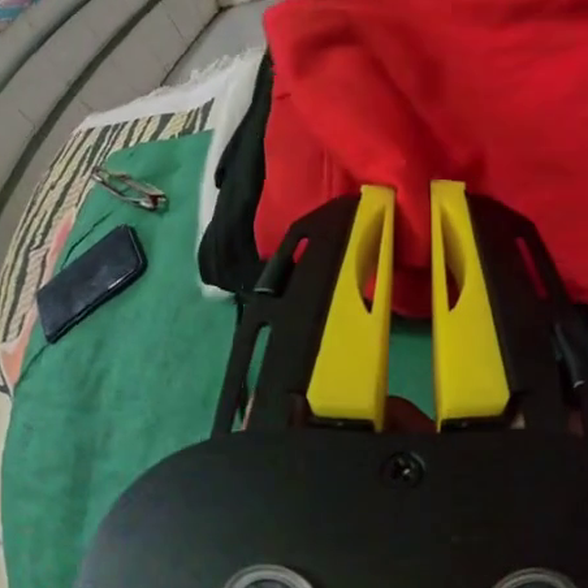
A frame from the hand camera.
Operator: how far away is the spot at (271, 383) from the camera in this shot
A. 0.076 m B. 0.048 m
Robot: A
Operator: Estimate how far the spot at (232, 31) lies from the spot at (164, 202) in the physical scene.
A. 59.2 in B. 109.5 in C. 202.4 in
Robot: A
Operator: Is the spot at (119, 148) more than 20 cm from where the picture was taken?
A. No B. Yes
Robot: B
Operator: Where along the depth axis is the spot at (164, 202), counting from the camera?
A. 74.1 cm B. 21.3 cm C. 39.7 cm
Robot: C
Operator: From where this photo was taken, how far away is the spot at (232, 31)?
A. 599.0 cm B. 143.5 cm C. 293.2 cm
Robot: B
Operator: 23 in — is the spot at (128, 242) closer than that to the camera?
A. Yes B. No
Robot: A
